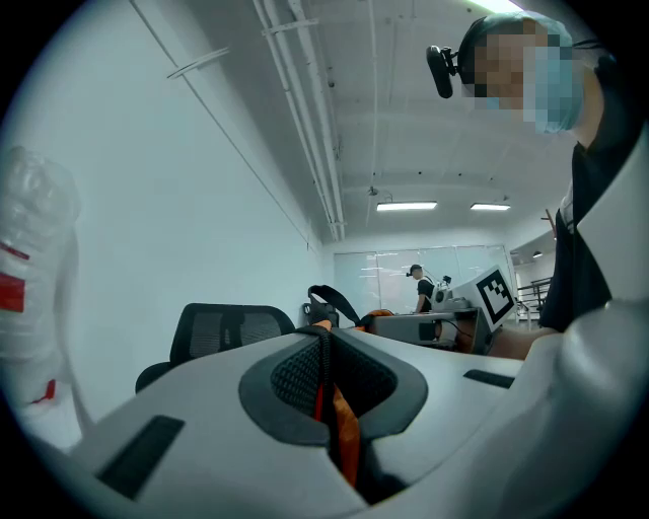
The spot at (320, 170) has a depth from the camera of 1.85m.
The spot at (305, 384) lies at a distance from the spot at (330, 194) of about 2.54m.
Between the spot at (397, 274) and the spot at (329, 139), the one that comes first in depth is the spot at (329, 139).
Going straight from the spot at (320, 170) to the spot at (391, 275) covers 2.82m.
The spot at (391, 275) sits deeper in the scene than the spot at (330, 194), by 1.13m.
The nearer to the camera, of the spot at (370, 159) and the spot at (305, 384), is the spot at (305, 384).
